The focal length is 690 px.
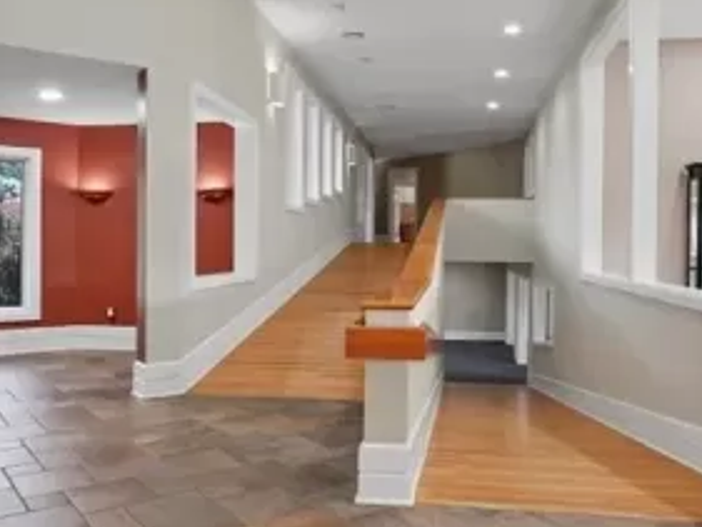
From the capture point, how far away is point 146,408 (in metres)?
4.65

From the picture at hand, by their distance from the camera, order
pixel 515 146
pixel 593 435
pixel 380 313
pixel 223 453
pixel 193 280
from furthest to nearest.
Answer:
pixel 515 146 > pixel 193 280 > pixel 593 435 > pixel 223 453 > pixel 380 313

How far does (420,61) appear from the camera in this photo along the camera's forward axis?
8.24 m

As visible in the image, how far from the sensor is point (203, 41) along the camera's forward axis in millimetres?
5228

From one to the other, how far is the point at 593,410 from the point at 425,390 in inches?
70.6

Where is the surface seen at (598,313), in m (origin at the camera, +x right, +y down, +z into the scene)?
(1.89, 0.38, 5.27)

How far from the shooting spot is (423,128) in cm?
1364

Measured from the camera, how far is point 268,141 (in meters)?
6.89

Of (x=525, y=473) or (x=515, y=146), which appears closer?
(x=525, y=473)

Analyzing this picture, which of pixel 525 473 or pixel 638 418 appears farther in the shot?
pixel 638 418

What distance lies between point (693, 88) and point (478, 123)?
562cm

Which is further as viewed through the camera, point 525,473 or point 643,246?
point 643,246

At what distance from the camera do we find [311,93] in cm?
878

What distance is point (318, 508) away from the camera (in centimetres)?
292

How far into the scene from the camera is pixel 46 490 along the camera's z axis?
314cm

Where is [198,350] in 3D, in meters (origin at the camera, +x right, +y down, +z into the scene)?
(-1.14, 0.65, 5.27)

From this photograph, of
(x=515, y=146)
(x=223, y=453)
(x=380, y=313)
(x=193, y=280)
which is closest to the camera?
(x=380, y=313)

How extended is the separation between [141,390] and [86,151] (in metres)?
3.31

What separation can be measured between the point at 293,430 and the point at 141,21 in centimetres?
293

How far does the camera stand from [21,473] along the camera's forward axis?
338 centimetres

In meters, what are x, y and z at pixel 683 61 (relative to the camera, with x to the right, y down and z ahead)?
(3.63, -2.21, 7.46)

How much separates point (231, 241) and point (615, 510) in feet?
16.1

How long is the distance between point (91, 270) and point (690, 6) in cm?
639
